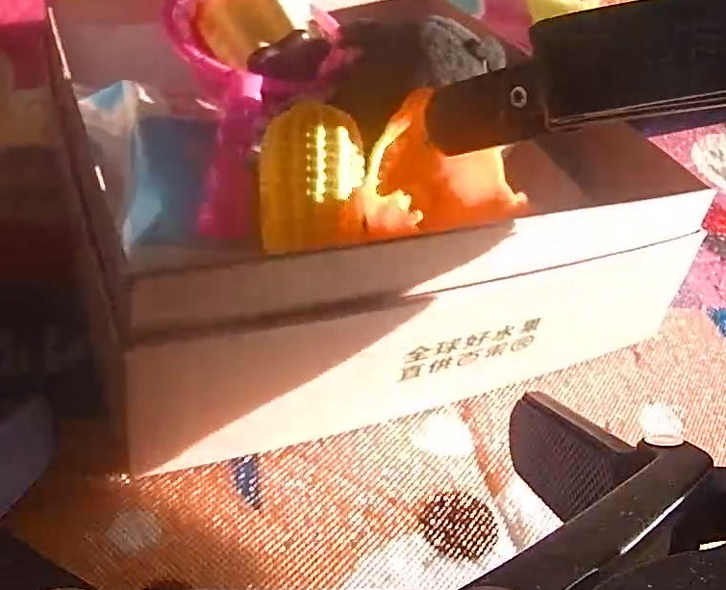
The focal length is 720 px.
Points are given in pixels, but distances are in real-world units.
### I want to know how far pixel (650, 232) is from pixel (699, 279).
113 millimeters.

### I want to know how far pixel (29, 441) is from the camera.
123 millimeters.

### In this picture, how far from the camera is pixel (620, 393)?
244 millimeters.

